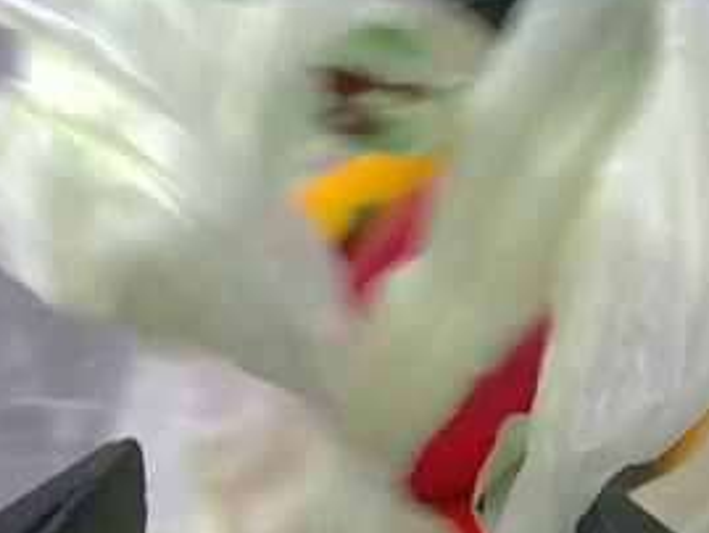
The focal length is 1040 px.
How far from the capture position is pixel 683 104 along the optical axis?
117mm

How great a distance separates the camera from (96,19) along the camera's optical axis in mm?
124

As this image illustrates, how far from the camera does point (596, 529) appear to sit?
0.356ft

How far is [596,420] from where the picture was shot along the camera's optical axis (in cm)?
11.3

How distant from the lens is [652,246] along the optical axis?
0.377ft

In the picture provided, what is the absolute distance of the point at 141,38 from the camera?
0.12 m

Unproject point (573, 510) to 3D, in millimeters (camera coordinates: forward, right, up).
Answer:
(119, 26, -28)

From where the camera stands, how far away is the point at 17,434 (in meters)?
0.43

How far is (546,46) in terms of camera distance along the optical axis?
12.7cm

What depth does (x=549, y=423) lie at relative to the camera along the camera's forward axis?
11.4cm

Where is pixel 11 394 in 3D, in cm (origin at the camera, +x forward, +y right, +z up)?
(43.8, -14.5, -5.5)
